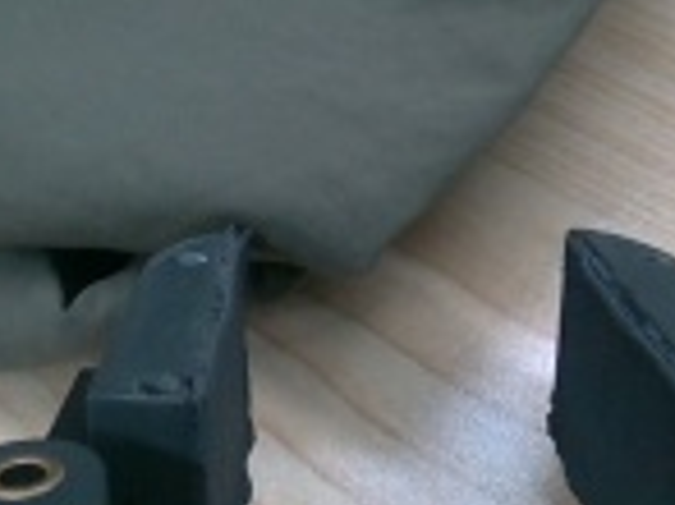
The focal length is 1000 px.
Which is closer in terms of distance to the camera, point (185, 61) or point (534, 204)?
point (185, 61)

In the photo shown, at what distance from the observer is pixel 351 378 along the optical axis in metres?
0.131

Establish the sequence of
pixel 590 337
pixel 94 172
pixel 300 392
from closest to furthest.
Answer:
pixel 590 337, pixel 94 172, pixel 300 392

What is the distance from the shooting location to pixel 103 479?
0.212 feet

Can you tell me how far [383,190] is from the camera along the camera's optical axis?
0.101 m

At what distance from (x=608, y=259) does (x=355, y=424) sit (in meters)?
0.052

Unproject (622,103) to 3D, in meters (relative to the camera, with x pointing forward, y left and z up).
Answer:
(0.144, -0.041, 0.021)

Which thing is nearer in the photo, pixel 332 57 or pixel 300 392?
pixel 332 57

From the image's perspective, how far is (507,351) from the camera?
0.129 m

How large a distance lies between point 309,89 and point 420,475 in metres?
0.050

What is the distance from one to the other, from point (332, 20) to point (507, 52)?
2.0 centimetres

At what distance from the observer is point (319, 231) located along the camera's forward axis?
10.2cm

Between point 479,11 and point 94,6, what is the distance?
0.153 feet

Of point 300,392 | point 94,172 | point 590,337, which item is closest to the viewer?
point 590,337

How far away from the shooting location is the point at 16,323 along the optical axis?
0.122 meters

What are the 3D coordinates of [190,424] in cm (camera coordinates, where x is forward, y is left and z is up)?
(7.0, 1.0, -1.2)

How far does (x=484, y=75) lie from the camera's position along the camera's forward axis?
10.4 centimetres

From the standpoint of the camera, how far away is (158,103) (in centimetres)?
10.8

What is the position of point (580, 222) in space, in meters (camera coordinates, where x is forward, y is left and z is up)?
(0.136, -0.033, 0.004)

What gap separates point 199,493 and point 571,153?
0.088 m

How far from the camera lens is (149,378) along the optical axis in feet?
0.235

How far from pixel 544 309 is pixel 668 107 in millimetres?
36

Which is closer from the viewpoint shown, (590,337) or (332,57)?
(590,337)
